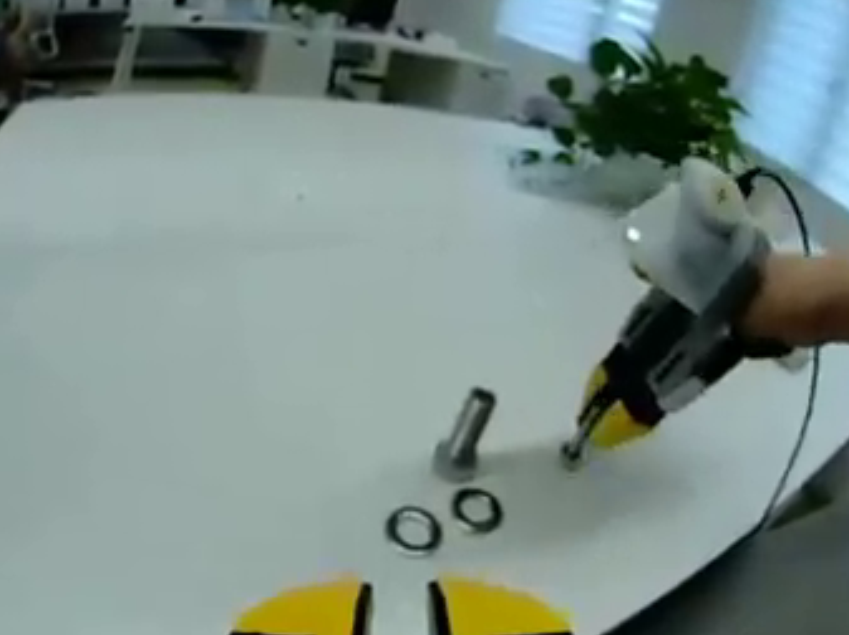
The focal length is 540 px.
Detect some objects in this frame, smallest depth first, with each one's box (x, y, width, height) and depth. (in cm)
metal bolt: [433, 388, 63, 96], 35.5 cm
green potted plant: [514, 38, 229, 169], 85.5 cm
white desk: [113, 10, 396, 108], 275.5 cm

